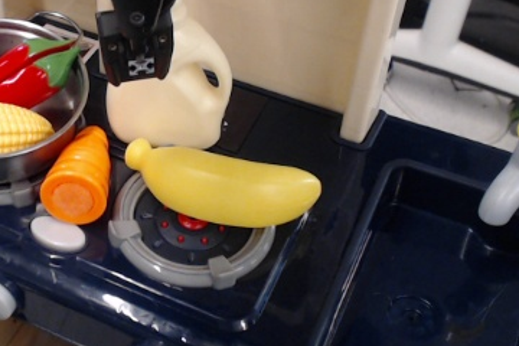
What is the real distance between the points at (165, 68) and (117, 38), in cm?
3.1
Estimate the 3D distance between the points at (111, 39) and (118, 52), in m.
0.007
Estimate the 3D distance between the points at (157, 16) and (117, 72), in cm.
3.9
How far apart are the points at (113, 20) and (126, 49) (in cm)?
1.3
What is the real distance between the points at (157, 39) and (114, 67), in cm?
2.2
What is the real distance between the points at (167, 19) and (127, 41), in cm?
1.8
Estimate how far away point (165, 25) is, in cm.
33.2
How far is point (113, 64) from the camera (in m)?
0.34
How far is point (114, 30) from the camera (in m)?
0.33
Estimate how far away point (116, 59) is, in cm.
33.9
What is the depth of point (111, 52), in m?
0.33
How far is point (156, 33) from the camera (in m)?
0.33
